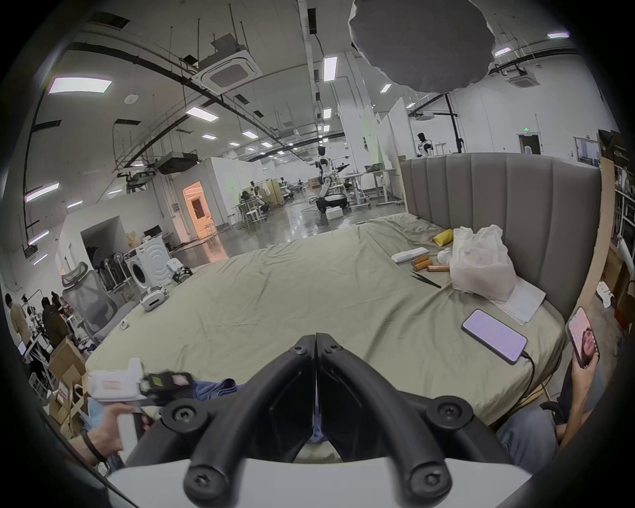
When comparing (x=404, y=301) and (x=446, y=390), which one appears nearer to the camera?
(x=446, y=390)

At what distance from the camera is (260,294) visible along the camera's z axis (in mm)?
705

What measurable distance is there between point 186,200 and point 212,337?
7.95 m

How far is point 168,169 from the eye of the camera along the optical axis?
5.23 meters

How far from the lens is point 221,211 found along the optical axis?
6461mm

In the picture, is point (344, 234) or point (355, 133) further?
point (355, 133)

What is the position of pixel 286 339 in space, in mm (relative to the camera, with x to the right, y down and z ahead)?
(-80, 222, 454)

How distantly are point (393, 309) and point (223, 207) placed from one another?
23.938 ft

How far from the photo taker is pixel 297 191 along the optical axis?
23.255 feet

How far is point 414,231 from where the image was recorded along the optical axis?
838 millimetres

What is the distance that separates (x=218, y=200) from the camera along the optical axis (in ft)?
20.77

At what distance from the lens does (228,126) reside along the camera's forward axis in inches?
237.29

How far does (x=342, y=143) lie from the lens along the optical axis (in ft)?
21.68

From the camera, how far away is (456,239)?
44.4cm

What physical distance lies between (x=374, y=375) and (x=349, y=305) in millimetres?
467

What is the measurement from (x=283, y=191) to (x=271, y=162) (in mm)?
1395

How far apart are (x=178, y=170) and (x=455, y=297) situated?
342.02 inches

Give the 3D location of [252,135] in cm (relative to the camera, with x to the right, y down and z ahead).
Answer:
(-266.4, -483.6, 639.4)

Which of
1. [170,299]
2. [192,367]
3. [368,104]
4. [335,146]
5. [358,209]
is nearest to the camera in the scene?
[192,367]

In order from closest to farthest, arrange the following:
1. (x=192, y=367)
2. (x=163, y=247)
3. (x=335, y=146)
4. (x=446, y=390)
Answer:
1. (x=446, y=390)
2. (x=192, y=367)
3. (x=163, y=247)
4. (x=335, y=146)

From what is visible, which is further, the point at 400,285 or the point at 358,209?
the point at 358,209

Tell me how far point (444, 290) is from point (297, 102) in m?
8.47

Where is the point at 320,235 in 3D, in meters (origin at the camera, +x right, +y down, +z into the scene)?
(0.020, -0.122, 1.192)
